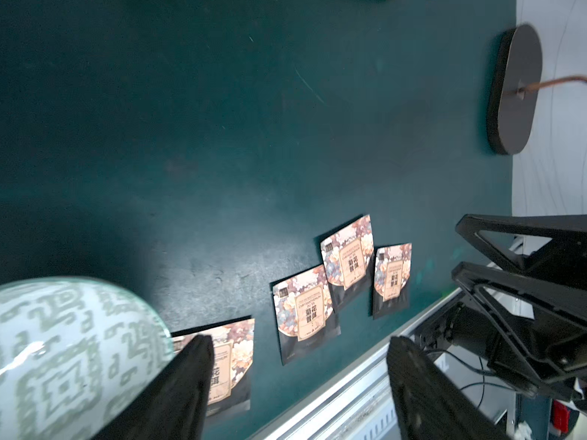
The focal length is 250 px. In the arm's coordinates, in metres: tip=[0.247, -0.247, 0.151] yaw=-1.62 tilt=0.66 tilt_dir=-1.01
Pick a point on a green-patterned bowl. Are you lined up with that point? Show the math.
Green-patterned bowl: at (58, 347)
Going straight down, the gripper lands at: (212, 254)
Gap right in the image ~ -0.100 m
Gap up in the image ~ -0.041 m
Image right, in the arm's axes = (cos(yaw), sin(yaw)) = (cos(-1.62), sin(-1.62)) = (-0.049, -0.999)
Image up, in the arm's axes = (-sin(yaw), cos(yaw)) = (0.999, -0.049)
Move = gap right * image right + gap up * image up = -0.100 * (-0.049, -0.999) + (-0.041) * (0.999, -0.049) = (-0.036, 0.102) m
Target = tip + move = (0.247, -0.247) + (-0.036, 0.102) = (0.211, -0.145) m
Length of the move = sqrt((-0.036)**2 + 0.102**2) = 0.108 m
Lined up (within 0.02 m)? 0.108 >= 0.02, so no
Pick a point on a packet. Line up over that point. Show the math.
Packet: at (307, 319)
Going straight down, the gripper lands at: (212, 254)
Gap right in the image ~ 0.095 m
Gap up in the image ~ -0.081 m
Image right, in the arm's axes = (cos(yaw), sin(yaw)) = (cos(-1.62), sin(-1.62)) = (-0.049, -0.999)
Image up, in the arm's axes = (-sin(yaw), cos(yaw)) = (0.999, -0.049)
Move = gap right * image right + gap up * image up = 0.095 * (-0.049, -0.999) + (-0.081) * (0.999, -0.049) = (-0.086, -0.091) m
Target = tip + move = (0.247, -0.247) + (-0.086, -0.091) = (0.161, -0.338) m
Length of the move = sqrt((-0.086)**2 + (-0.091)**2) = 0.125 m
Lined up before moving (within 0.02 m)? 0.125 >= 0.02, so no
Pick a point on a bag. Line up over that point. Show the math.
Bag: at (347, 247)
Going straight down, the gripper lands at: (212, 254)
Gap right in the image ~ 0.151 m
Gap up in the image ~ -0.015 m (as if seen from straight overhead; perspective puts the point's pixel above the landing spot)
Image right, in the arm's axes = (cos(yaw), sin(yaw)) = (cos(-1.62), sin(-1.62)) = (-0.049, -0.999)
Image up, in the arm's axes = (-sin(yaw), cos(yaw)) = (0.999, -0.049)
Move = gap right * image right + gap up * image up = 0.151 * (-0.049, -0.999) + (-0.015) * (0.999, -0.049) = (-0.022, -0.150) m
Target = tip + move = (0.247, -0.247) + (-0.022, -0.150) = (0.225, -0.397) m
Length of the move = sqrt((-0.022)**2 + (-0.150)**2) = 0.152 m
Lined up before moving (within 0.02 m)? 0.152 >= 0.02, so no
